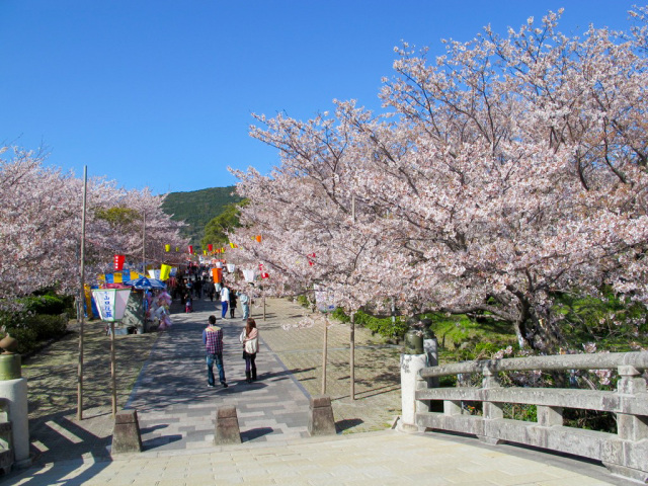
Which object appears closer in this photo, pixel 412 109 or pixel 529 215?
pixel 529 215

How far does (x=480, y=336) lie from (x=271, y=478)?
10.4 m

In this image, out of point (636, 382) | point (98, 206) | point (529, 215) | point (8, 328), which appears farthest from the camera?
point (98, 206)

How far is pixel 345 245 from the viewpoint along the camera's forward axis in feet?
32.8

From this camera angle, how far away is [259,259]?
36.0ft

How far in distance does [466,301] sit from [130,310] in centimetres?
1569

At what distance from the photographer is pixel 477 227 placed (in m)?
7.47

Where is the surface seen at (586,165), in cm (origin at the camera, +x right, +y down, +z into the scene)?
(510, -150, 984)

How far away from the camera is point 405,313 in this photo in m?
8.13

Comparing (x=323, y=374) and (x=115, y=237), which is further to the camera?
(x=115, y=237)

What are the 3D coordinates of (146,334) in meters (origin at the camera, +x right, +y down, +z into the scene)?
(-6.84, 3.53, 19.52)

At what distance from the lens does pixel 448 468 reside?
16.7 ft

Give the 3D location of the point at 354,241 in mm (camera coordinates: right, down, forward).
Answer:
(602, -30, 9883)

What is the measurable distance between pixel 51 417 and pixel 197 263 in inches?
2618

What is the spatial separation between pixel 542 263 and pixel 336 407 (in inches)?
202

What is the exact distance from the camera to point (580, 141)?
371 inches

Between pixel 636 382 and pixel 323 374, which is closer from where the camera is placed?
pixel 636 382

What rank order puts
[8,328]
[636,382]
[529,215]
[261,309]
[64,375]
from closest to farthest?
[636,382] → [529,215] → [64,375] → [8,328] → [261,309]

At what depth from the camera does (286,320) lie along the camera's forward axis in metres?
23.3

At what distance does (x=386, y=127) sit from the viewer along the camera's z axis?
1294 cm

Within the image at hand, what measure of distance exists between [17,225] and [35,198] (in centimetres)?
253

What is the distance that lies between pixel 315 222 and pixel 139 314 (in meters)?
10.2

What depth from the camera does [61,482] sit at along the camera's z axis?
5.79m
